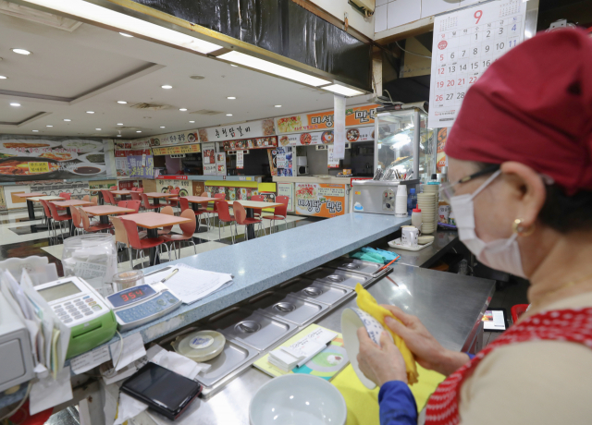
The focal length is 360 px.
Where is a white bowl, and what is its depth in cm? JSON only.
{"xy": [351, 337], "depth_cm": 68.1}
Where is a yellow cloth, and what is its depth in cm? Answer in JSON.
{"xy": [380, 317], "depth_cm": 64.4}
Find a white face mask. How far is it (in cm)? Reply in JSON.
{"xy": [479, 248], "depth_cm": 48.5}
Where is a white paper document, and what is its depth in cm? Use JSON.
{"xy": [191, 282], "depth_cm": 93.7}
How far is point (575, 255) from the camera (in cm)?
40.1
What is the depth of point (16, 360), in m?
0.542
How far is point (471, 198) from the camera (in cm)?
46.7
